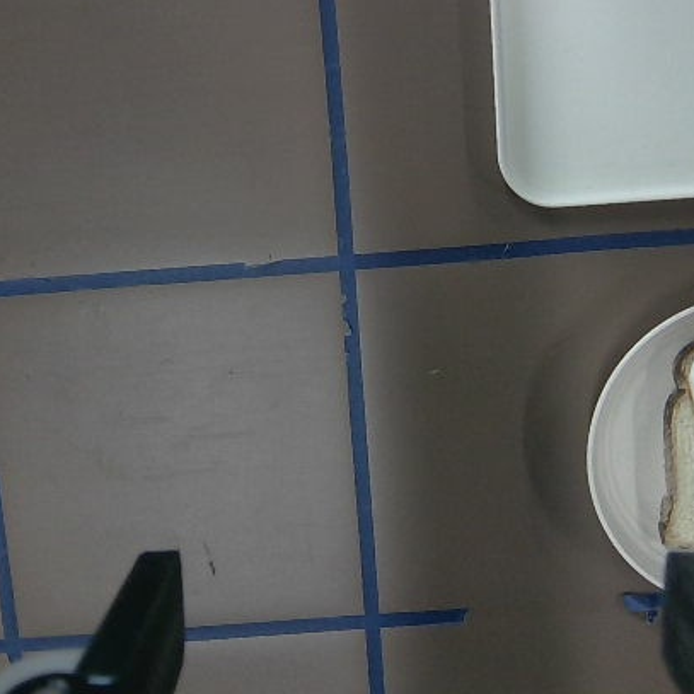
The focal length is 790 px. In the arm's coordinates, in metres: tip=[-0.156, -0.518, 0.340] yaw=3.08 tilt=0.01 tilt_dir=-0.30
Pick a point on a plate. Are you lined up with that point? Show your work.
Plate: pixel (626, 468)
Going straight down, the gripper lands at: (379, 320)
Error right in the picture ≈ 0.158 m
Error up in the picture ≈ -0.096 m
Picture right, in the arm's axes = (cos(yaw), sin(yaw)) = (cos(3.08), sin(3.08)) = (-0.998, 0.062)
Picture up, in the arm's axes = (-sin(yaw), cos(yaw)) = (-0.062, -0.998)
Move = error right * picture right + error up * picture up = 0.158 * (-0.998, 0.062) + (-0.096) * (-0.062, -0.998) = (-0.152, 0.106) m
Target = tip + move = (-0.156, -0.518) + (-0.152, 0.106) = (-0.308, -0.412) m
Distance to move = sqrt((-0.152)^2 + 0.106^2) = 0.185 m
Lined up (within 0.02 m)? 0.185 >= 0.02, so no
